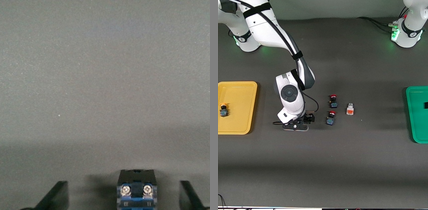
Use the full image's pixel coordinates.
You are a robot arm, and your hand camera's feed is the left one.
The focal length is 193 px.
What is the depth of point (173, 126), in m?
0.171
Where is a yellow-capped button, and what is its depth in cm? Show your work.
Position in the image: (136, 207)
Endpoints: (116, 204), (157, 204)
Size in the image = 157 - 116 = 41 px
Actual size: about 3.1 cm
Distance = focal length * actual size / size in the image = 193 * 3.1 / 41 = 14.6 cm
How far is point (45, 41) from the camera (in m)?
0.164
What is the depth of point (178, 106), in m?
0.169
